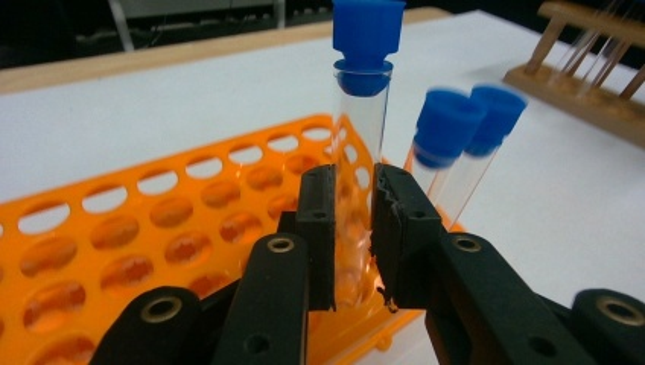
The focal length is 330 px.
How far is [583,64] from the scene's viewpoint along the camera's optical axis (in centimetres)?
44.0

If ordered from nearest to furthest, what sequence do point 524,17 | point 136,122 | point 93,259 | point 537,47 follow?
point 93,259
point 136,122
point 537,47
point 524,17

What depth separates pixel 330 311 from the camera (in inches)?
4.30

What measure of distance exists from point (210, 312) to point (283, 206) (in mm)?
92

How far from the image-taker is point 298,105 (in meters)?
0.308

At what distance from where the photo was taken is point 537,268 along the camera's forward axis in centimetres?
19.9

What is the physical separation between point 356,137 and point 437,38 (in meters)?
0.466

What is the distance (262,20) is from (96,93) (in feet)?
6.768

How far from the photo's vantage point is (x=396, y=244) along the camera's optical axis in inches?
3.09

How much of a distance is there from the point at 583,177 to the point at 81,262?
1.113 ft

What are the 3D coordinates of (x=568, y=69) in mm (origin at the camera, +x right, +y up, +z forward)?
(280, 130, 373)

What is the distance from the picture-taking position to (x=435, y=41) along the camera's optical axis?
0.457m

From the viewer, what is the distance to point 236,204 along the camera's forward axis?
15.1 cm

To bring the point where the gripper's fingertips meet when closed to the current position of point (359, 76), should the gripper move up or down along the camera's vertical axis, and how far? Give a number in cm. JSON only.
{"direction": "up", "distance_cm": 2.9}

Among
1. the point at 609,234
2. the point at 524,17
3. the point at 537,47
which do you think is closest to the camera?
the point at 609,234

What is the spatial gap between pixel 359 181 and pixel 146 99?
0.278 m

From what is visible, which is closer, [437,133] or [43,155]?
[437,133]

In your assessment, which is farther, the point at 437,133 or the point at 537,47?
the point at 537,47

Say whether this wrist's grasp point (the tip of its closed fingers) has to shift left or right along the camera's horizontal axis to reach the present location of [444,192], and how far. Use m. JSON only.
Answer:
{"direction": "right", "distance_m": 0.035}

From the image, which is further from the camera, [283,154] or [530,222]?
[530,222]

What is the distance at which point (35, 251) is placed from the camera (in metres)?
0.126

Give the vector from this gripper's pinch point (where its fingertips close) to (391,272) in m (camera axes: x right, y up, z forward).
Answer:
(0.008, -0.015, -0.032)

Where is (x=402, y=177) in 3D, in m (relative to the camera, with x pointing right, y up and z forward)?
(0.022, 0.002, 0.093)

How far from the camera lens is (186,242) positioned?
13.6 cm

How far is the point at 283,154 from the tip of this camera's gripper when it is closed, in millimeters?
76

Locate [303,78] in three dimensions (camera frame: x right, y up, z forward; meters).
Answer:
(-0.020, 0.110, 0.346)

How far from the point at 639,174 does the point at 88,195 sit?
39.7 cm
